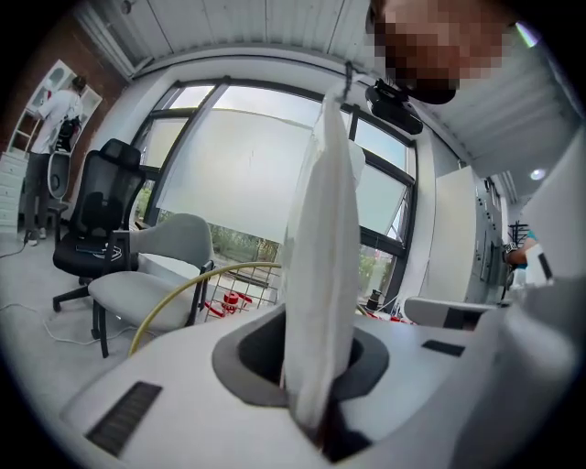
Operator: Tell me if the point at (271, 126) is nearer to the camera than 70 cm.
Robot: no
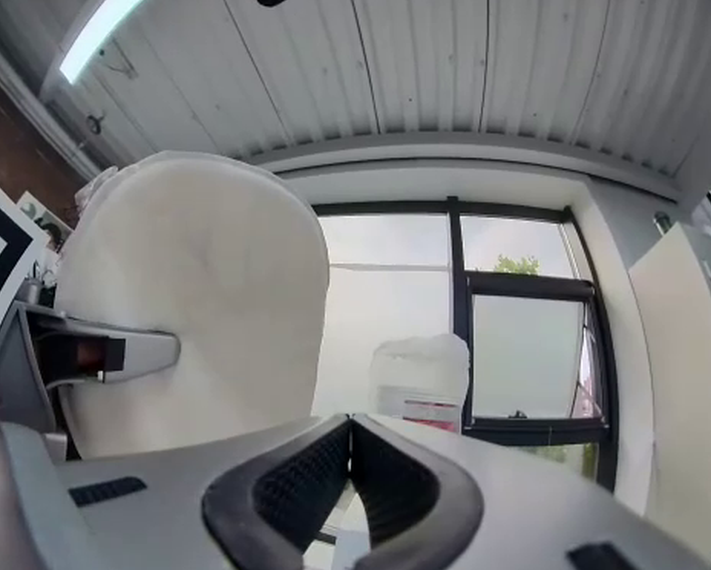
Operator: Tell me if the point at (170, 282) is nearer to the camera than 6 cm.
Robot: no
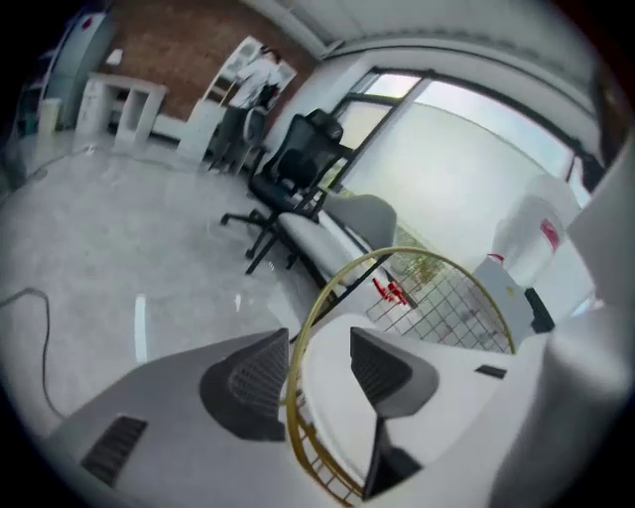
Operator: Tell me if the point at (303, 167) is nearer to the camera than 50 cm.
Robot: no
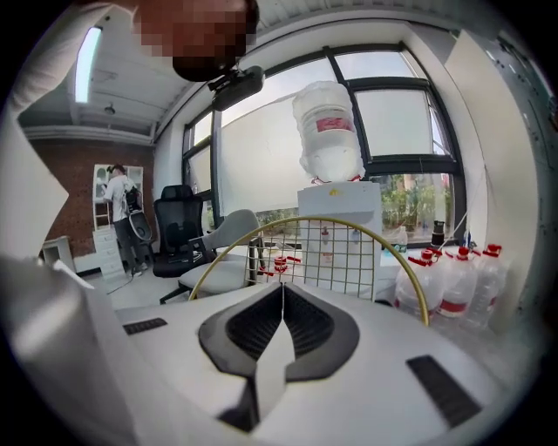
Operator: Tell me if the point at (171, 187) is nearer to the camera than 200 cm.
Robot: yes
